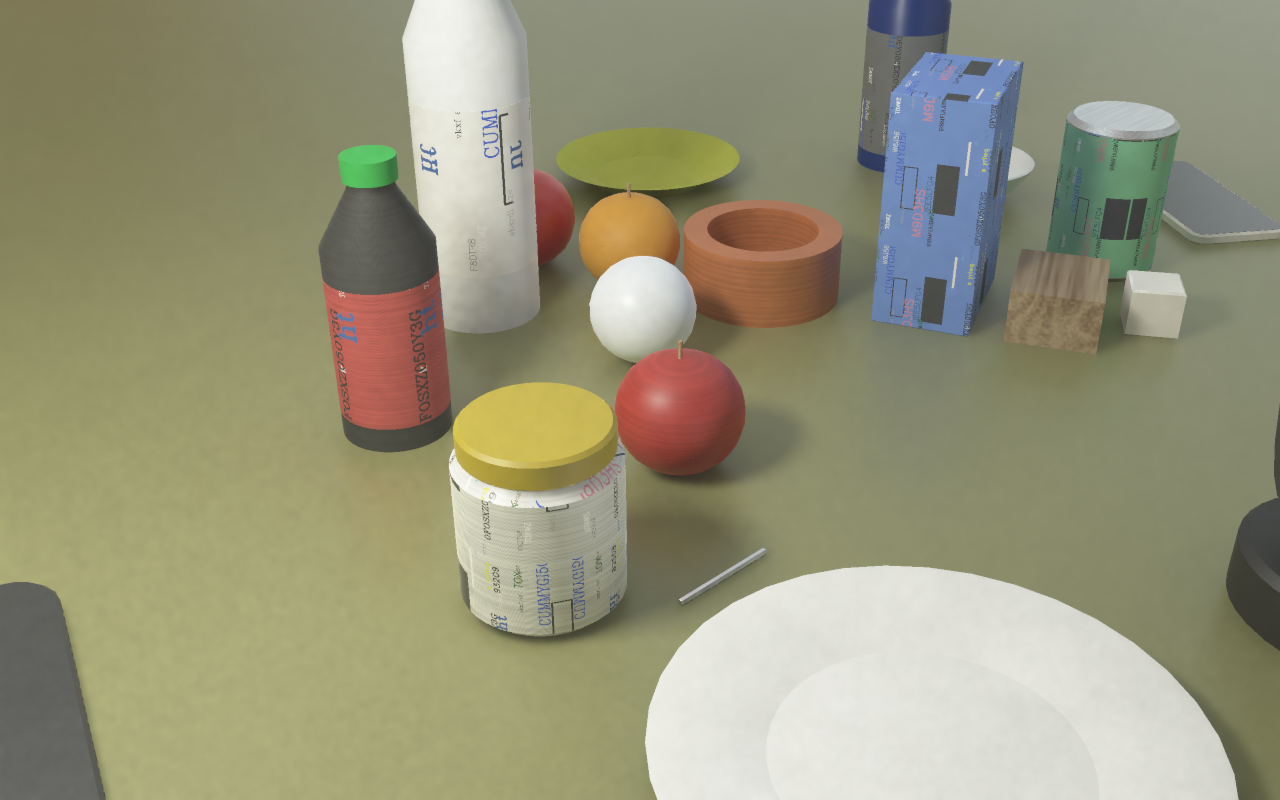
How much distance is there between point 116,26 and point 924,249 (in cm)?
113.7

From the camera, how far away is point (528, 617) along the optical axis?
603 millimetres

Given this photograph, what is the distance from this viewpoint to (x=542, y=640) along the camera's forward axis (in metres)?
0.61

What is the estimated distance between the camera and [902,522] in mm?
692

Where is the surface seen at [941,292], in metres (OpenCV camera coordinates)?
(0.195, -0.069, 0.864)

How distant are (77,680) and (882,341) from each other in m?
0.52

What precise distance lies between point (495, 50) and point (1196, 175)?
0.62m

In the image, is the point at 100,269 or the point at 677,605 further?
the point at 100,269

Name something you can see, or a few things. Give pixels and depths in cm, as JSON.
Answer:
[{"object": "box", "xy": [944, 190], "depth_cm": 83.2}, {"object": "plate", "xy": [648, 160], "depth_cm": 115.6}]

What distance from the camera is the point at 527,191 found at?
2.814 ft

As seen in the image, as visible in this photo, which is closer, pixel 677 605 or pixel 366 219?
pixel 677 605

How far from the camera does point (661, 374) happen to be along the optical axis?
701mm

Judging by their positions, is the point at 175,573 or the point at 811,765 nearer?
the point at 811,765

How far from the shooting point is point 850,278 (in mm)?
952

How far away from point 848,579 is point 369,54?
1.04 metres

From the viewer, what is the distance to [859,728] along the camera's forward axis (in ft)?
1.83

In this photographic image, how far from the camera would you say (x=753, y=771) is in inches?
21.01

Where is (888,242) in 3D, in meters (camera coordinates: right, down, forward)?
(0.160, -0.102, 0.862)
